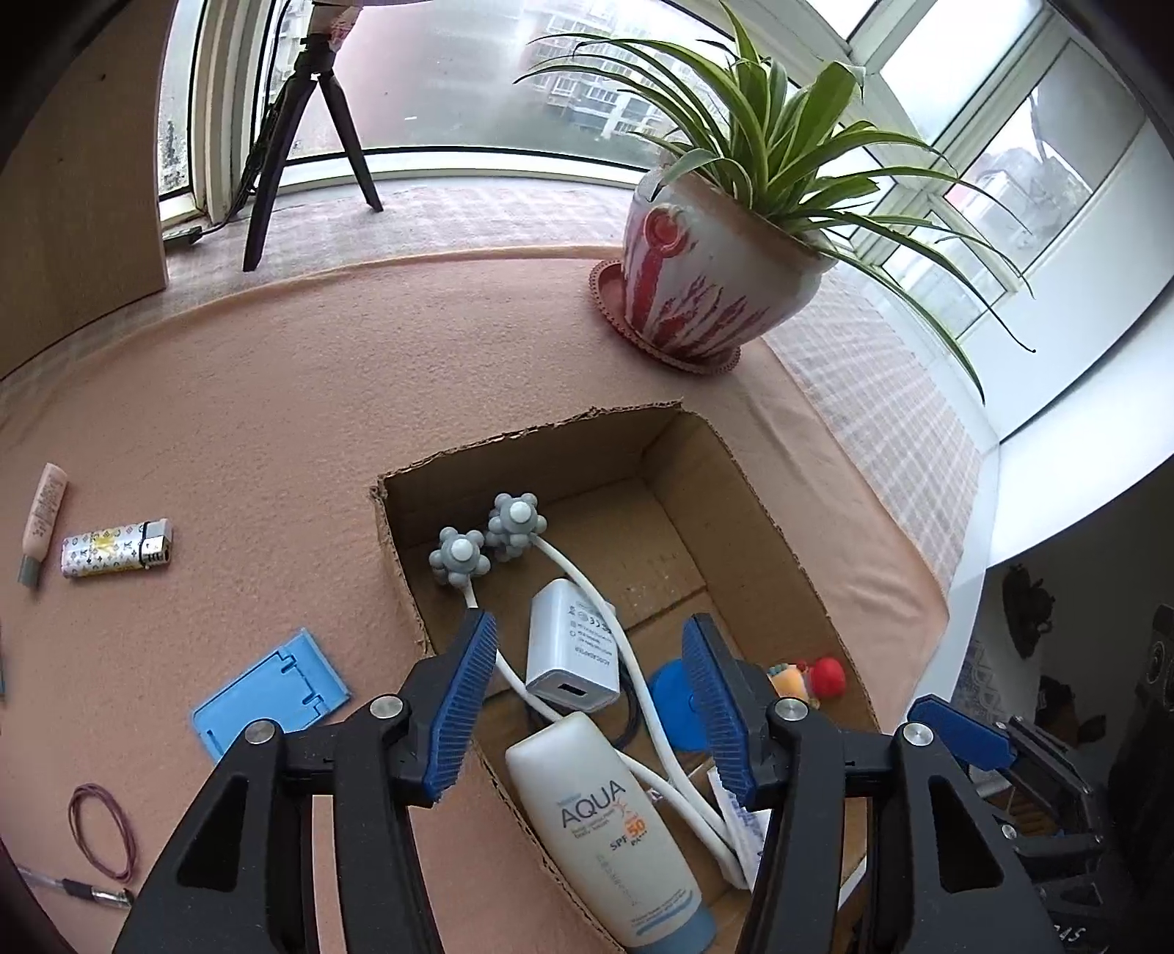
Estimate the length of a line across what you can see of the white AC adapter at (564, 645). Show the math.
Actual size ≈ 3.5 cm
Edge pixels: (528, 645), (615, 645)
Size in the image = 615 - 528 = 87 px
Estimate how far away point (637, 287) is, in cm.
30.6
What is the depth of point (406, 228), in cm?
32.6
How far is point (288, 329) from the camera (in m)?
0.232
